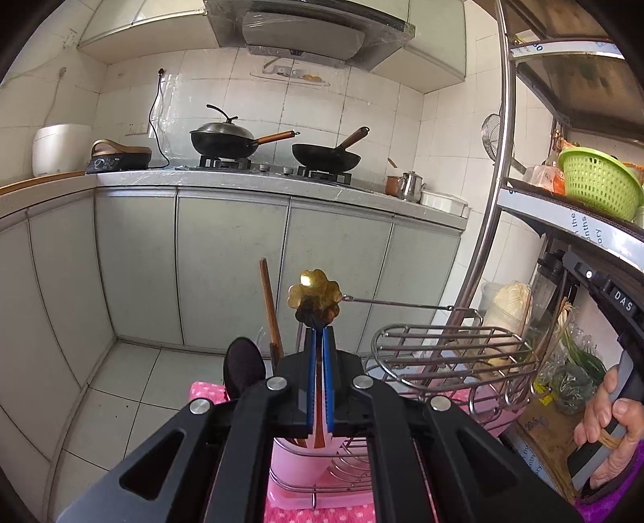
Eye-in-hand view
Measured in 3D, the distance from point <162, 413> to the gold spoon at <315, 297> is 923 millimetres.
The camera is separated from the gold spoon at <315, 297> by 127 millimetres.
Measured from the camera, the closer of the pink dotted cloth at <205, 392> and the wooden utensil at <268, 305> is the wooden utensil.
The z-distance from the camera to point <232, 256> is 838 millimetres.
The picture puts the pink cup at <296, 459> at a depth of 149 millimetres.
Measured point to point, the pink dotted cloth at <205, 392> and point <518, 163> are 786 millimetres apart.
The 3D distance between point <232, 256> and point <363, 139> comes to 1017 millimetres.
